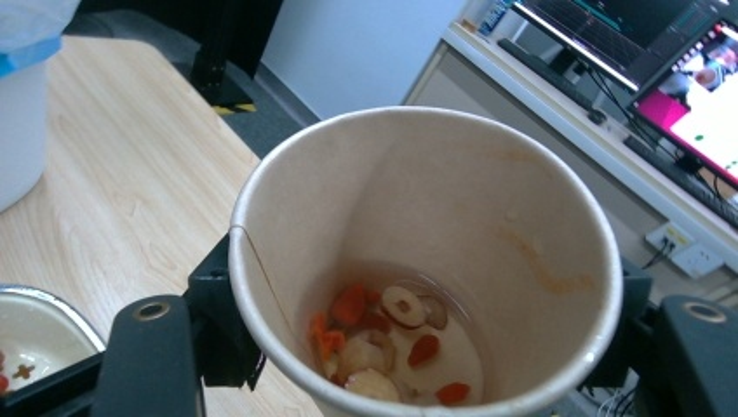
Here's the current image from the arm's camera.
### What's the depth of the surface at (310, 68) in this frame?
About 167.0 centimetres.

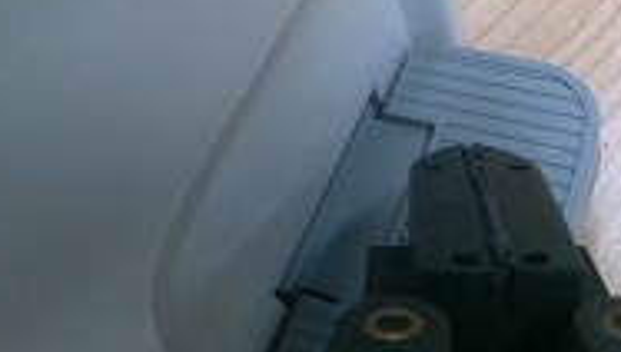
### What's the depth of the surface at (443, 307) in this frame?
About 7.6 centimetres.

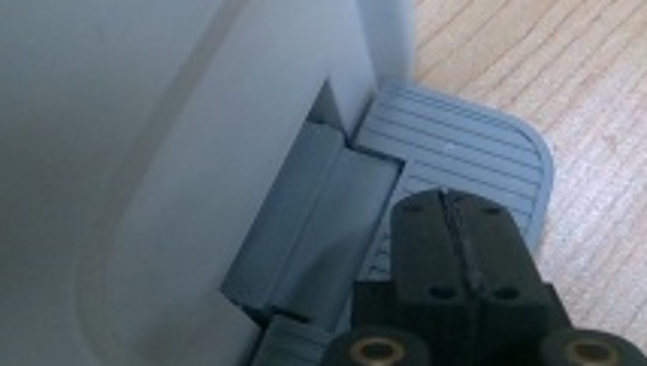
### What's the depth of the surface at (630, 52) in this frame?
About 13.7 centimetres.

